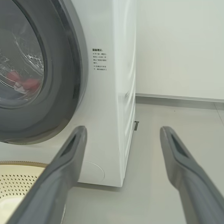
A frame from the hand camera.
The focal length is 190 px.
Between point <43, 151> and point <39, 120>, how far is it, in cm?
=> Approximately 14.8 cm.
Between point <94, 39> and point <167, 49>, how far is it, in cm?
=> Approximately 59.1 cm.
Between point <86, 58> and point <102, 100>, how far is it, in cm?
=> Approximately 9.5 cm.
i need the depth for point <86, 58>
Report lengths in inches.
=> Approximately 14.2 in.
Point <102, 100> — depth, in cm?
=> Approximately 40.5 cm.
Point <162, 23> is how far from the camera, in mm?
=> Approximately 785 mm.
